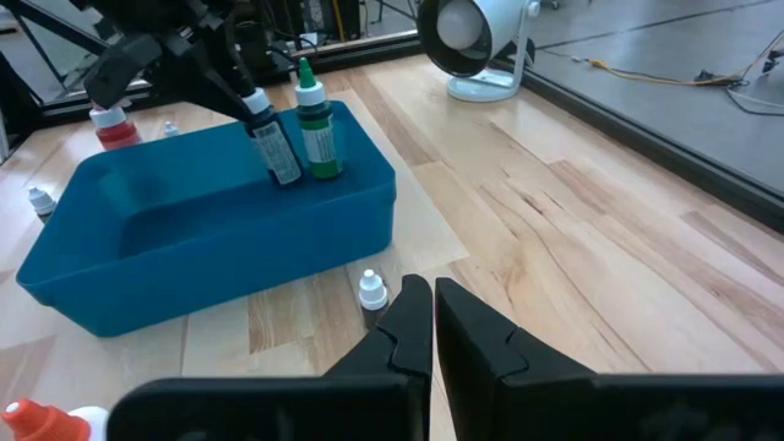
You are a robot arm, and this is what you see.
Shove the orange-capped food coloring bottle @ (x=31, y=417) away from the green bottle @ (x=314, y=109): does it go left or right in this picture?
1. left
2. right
1
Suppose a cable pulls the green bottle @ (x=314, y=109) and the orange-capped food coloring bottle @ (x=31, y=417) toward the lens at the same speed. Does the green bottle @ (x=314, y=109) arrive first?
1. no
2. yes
1
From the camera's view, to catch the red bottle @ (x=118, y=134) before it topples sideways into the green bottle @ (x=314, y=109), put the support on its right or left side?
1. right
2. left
1
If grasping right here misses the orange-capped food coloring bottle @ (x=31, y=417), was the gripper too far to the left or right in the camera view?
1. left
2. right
2
